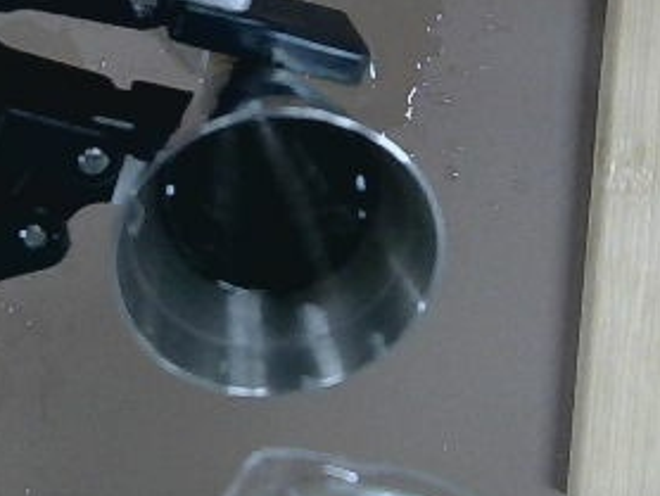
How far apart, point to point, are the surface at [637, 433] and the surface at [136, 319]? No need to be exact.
32 cm
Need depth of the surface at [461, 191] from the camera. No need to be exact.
44 cm
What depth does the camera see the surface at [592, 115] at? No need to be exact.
43 cm
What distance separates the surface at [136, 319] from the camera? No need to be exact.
18 cm
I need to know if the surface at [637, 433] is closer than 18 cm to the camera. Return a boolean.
false
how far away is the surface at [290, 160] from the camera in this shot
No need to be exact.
19 cm
